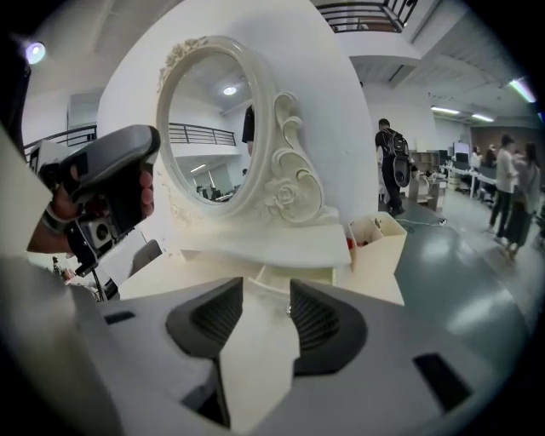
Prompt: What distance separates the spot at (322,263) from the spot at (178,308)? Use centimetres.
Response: ~21.1 centimetres

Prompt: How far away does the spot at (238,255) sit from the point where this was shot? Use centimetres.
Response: 29.2 centimetres, roughly.

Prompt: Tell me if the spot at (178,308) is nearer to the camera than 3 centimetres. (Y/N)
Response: N

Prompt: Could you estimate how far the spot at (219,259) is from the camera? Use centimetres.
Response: Somewhere near 44.8 centimetres.

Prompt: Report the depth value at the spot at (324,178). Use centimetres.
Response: Approximately 27.9 centimetres.

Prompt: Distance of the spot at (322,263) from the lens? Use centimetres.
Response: About 20.4 centimetres.

